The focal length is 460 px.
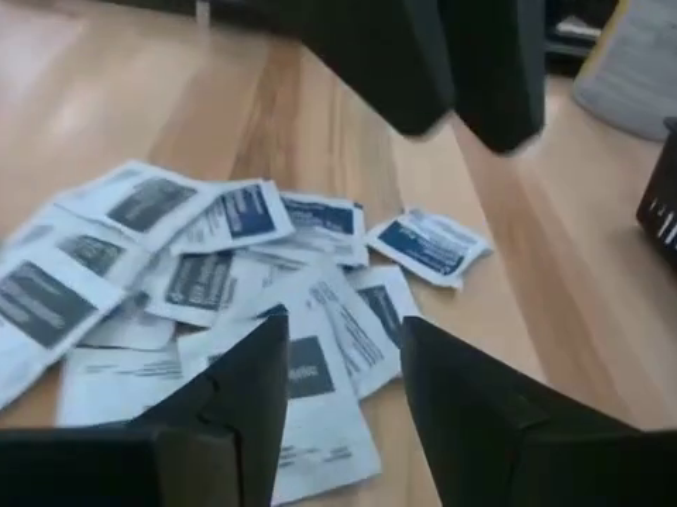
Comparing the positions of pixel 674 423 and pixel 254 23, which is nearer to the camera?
pixel 674 423

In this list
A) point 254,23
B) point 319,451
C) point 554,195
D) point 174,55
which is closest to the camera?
point 319,451

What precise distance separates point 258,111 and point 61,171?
121mm

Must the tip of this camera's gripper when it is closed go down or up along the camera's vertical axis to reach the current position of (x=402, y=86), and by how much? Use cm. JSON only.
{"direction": "up", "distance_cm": 5.0}

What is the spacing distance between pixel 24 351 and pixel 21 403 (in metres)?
0.017

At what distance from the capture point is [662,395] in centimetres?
17.6

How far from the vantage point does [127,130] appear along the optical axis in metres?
0.240

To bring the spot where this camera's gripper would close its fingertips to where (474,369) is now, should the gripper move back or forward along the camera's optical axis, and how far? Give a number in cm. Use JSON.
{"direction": "back", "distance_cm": 3.1}

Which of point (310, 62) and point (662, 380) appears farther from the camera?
point (310, 62)

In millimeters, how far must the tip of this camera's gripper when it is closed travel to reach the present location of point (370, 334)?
53

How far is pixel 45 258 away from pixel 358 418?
0.127 m

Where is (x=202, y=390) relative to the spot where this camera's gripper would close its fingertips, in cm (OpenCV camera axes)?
(-2.2, 0.2, -4.3)

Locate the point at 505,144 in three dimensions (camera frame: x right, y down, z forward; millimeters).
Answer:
(36, -24, 102)

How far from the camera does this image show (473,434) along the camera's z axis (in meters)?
0.073

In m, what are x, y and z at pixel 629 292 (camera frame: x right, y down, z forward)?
(0.131, 0.018, 0.217)

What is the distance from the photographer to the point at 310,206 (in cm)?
21.6

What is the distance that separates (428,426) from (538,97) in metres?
0.070

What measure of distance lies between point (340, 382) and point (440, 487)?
0.211 ft

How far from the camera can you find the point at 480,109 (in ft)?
0.332

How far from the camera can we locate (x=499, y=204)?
0.825 ft

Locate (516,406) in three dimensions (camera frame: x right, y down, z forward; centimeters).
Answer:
(2.5, 2.1, 6.6)

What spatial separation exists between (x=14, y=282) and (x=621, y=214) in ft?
0.970

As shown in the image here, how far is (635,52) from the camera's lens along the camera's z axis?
0.335 metres

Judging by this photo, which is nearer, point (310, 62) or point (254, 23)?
point (310, 62)

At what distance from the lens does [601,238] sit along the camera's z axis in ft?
0.804

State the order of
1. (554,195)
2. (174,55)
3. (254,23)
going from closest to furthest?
(554,195)
(174,55)
(254,23)

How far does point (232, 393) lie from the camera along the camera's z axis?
0.066 metres
